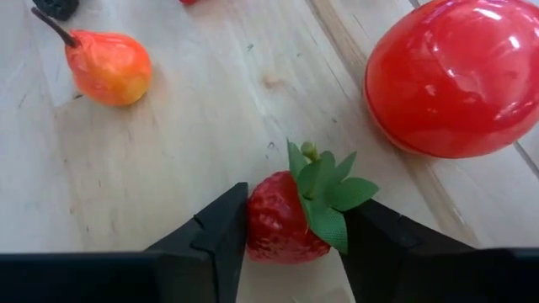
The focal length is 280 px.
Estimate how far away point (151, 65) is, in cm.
13.1
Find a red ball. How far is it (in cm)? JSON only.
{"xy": [451, 77], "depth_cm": 7.6}
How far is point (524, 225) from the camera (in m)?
0.103
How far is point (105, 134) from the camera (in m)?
0.125
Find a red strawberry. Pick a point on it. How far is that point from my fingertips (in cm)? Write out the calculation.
Where the fingertips would meet: at (294, 196), depth: about 10.9 cm
Red strawberry: at (298, 201), depth: about 8.8 cm
Forward = object depth - fingertip depth = 8.8 - 10.9 = -2.1 cm
Right of the fingertips: about -0.1 cm
Down from the fingertips: about -0.2 cm
Distance = sqrt(forward^2 + right^2 + down^2) = sqrt((-2.1)^2 + (-0.1)^2 + (-0.2)^2) = 2.1 cm
